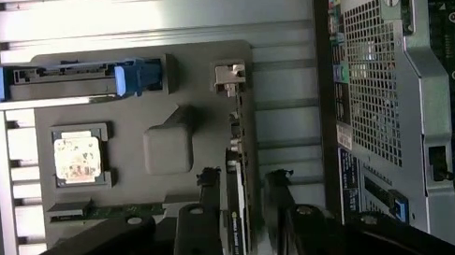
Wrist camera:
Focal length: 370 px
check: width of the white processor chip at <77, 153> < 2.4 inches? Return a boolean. True
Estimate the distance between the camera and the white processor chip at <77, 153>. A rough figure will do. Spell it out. Fourteen inches
